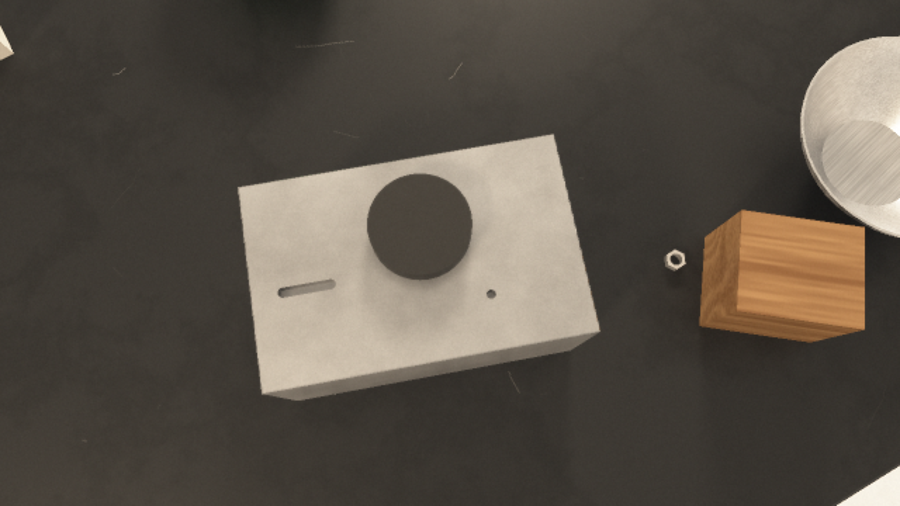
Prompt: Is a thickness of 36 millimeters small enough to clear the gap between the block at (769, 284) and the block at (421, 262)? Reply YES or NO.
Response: YES

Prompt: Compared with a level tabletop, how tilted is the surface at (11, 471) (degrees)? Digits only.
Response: 0

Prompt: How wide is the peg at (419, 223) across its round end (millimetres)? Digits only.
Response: 46

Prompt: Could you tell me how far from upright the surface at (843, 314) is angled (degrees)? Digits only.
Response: 90

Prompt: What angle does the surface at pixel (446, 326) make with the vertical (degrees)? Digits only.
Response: 90

